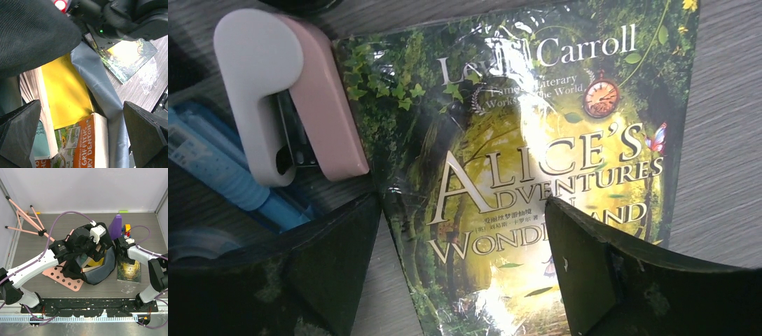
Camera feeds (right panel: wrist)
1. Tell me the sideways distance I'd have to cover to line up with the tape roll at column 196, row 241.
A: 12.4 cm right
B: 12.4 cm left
B
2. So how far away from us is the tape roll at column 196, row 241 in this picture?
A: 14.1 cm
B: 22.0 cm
A
